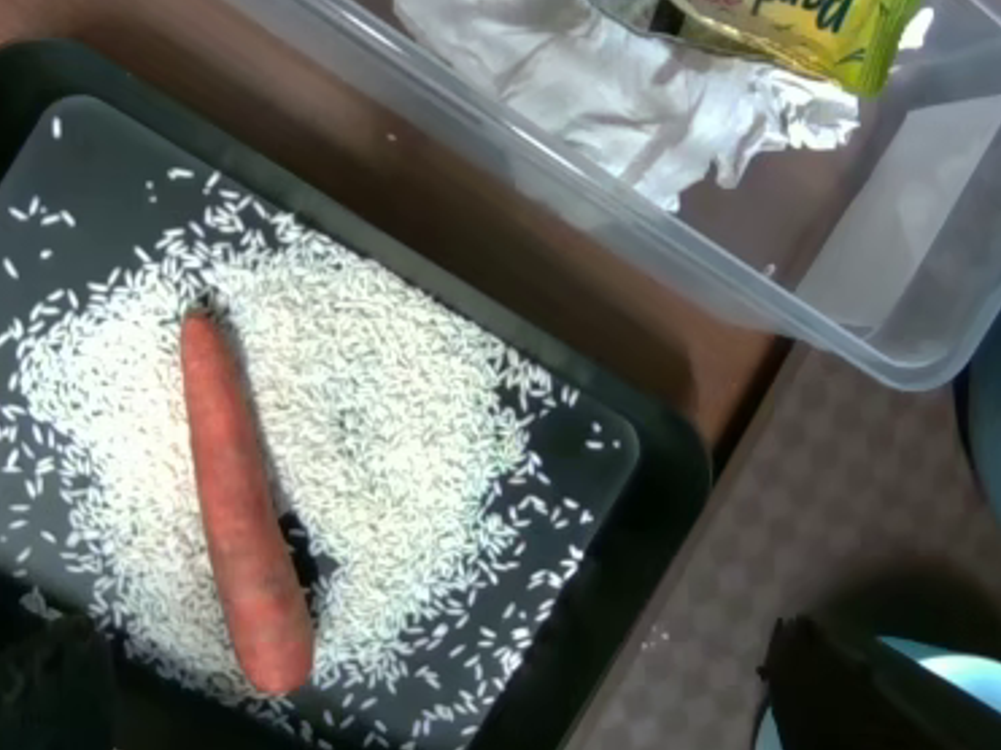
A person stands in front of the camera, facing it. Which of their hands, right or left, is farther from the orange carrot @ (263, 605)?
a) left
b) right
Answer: a) left
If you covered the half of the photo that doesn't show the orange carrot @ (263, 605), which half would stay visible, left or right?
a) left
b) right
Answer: a) left
